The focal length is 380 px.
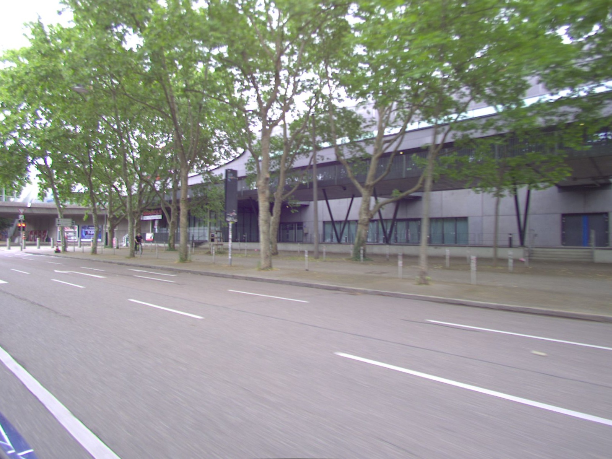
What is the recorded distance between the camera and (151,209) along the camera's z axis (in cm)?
4698

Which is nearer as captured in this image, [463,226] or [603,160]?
[603,160]

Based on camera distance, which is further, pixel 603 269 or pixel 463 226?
pixel 463 226

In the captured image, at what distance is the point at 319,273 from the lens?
623 inches

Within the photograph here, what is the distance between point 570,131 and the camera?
1515cm

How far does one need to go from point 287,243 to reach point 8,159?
25.9m

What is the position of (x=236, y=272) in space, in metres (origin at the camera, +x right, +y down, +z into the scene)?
(-3.04, 1.82, 16.63)

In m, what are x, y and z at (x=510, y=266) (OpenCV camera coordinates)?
(9.28, 1.64, 17.57)

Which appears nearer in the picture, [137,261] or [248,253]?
[137,261]

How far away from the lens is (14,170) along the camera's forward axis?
98.8 ft

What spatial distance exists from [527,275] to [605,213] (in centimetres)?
2149

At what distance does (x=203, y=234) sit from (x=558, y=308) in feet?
139

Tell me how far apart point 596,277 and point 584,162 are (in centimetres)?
1160

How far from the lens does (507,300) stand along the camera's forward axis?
936 centimetres

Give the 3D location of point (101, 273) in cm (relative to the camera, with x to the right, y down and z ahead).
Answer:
(-858, 179, 1579)

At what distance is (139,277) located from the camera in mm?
14679

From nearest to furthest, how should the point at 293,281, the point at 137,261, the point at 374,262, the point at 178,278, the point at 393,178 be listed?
the point at 293,281
the point at 178,278
the point at 374,262
the point at 137,261
the point at 393,178

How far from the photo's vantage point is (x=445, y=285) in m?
11.5

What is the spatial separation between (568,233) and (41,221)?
258 feet

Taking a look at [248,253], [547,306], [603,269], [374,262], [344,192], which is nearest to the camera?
[547,306]

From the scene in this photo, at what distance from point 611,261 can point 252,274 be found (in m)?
18.1

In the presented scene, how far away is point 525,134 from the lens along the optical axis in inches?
726

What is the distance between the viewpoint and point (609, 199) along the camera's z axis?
29.3 meters
